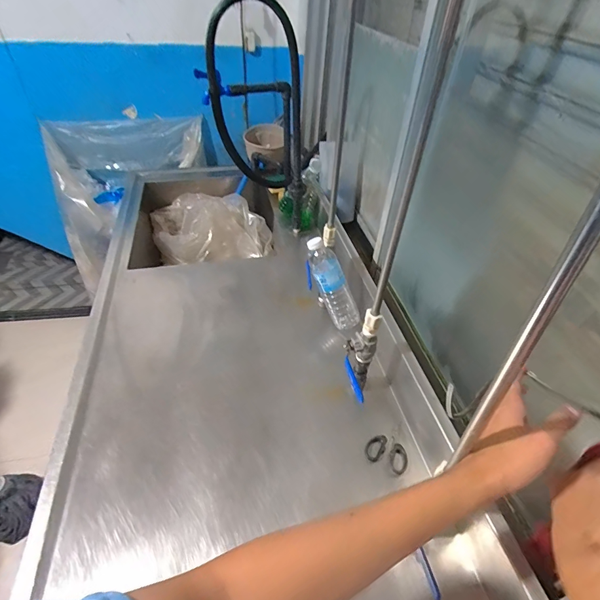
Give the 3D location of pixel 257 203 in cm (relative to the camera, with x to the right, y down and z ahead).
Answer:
(-15.8, -36.2, 137.7)

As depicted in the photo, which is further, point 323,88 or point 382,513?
point 323,88

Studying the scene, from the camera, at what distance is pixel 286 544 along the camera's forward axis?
31.9 centimetres

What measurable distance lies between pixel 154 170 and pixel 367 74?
0.861m

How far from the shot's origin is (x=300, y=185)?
1.027m

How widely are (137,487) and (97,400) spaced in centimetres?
20.3

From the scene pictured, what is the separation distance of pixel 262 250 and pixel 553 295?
113.6cm

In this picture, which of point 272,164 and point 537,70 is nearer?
point 537,70

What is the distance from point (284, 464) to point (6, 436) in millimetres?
1540

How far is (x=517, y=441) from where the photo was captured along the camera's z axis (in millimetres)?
340

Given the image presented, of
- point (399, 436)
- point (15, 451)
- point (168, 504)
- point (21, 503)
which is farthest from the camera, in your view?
point (15, 451)

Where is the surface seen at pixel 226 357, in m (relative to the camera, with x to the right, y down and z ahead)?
(-0.159, 0.124, 0.793)

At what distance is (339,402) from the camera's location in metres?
0.685

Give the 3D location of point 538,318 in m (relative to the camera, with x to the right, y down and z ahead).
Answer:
(0.150, 0.011, 0.231)

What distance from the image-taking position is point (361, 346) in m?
0.623

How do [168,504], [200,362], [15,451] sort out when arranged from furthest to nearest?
[15,451] → [200,362] → [168,504]

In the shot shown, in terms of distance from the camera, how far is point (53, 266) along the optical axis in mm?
2258

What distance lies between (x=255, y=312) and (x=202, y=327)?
0.518 ft

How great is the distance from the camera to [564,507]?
0.338m

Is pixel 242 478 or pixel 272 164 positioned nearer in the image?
pixel 242 478

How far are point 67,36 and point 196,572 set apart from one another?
4.689 feet

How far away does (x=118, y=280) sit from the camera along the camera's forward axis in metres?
0.937

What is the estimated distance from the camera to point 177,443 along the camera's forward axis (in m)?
0.642
